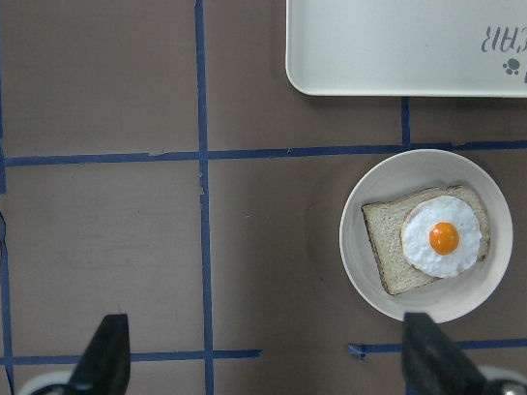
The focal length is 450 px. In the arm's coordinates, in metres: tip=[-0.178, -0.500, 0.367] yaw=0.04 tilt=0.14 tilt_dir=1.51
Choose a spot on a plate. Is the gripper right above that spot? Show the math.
Plate: at (412, 171)
Spot straight below the gripper: (236, 219)
Offset right in the picture ≈ 0.205 m
Offset up in the picture ≈ 0.053 m
Picture right, in the arm's axes = (cos(yaw), sin(yaw)) = (cos(0.04), sin(0.04)) = (0.999, 0.040)
Picture up, in the arm's axes = (-sin(yaw), cos(yaw)) = (-0.040, 0.999)
Move = offset right · picture right + offset up · picture up = 0.205 · (0.999, 0.040) + 0.053 · (-0.040, 0.999) = (0.203, 0.061) m
New position = tip + move = (-0.178, -0.500) + (0.203, 0.061) = (0.025, -0.439) m
Distance to move = √(0.203² + 0.061²) = 0.212 m
Lined up (within 0.02 m)? 0.212 ≥ 0.02, so no
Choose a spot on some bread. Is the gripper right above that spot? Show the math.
Bread: at (384, 218)
Spot straight below the gripper: (236, 219)
Offset right in the picture ≈ 0.168 m
Offset up in the picture ≈ 0.001 m
Picture right, in the arm's axes = (cos(yaw), sin(yaw)) = (cos(0.04), sin(0.04)) = (0.999, 0.040)
Picture up, in the arm's axes = (-sin(yaw), cos(yaw)) = (-0.040, 0.999)
Move = offset right · picture right + offset up · picture up = 0.168 · (0.999, 0.040) + 0.001 · (-0.040, 0.999) = (0.168, 0.008) m
New position = tip + move = (-0.178, -0.500) + (0.168, 0.008) = (-0.010, -0.492) m
Distance to move = √(0.168² + 0.008²) = 0.168 m
Lined up (within 0.02 m)? 0.168 ≥ 0.02, so no
